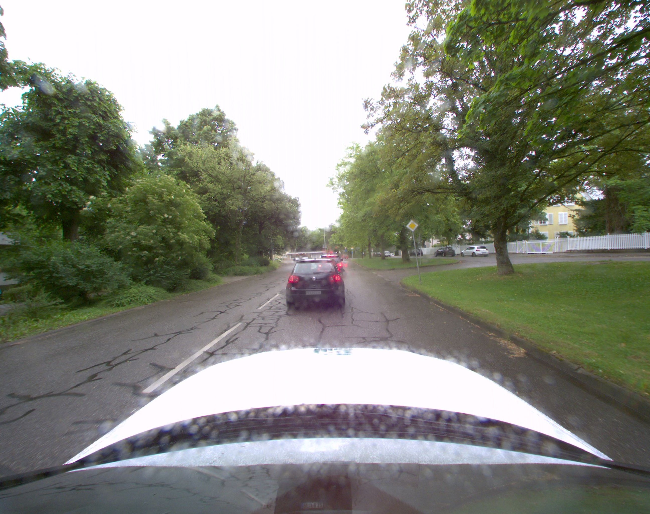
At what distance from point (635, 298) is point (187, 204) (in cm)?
1561

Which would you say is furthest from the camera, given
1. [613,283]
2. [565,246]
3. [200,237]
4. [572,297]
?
[565,246]

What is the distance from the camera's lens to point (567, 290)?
23.8 ft

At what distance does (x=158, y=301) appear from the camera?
9.83 metres

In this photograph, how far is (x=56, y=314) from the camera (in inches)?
305

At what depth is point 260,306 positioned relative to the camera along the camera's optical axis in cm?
751

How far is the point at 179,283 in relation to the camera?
12.0 meters

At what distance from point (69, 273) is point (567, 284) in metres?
16.7

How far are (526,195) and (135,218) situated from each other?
54.9 ft

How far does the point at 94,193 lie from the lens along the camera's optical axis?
12805mm

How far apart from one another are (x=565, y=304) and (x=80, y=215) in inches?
791

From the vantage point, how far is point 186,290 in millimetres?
12394

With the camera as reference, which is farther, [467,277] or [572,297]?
[467,277]

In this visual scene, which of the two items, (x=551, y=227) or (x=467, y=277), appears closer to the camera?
(x=467, y=277)

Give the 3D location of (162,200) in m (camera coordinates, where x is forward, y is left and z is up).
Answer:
(11.97, 8.23, 2.69)

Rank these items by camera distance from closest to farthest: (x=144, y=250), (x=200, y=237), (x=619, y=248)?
(x=144, y=250) → (x=200, y=237) → (x=619, y=248)

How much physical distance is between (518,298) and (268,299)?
795cm

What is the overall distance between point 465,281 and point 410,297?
3510mm

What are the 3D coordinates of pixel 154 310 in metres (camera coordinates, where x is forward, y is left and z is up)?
(7.98, 5.75, -1.77)

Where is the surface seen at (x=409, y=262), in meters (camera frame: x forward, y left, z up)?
(25.41, -8.31, -0.73)

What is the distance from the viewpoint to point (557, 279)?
29.4 feet

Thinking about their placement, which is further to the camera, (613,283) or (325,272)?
(613,283)

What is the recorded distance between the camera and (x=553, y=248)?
26923mm
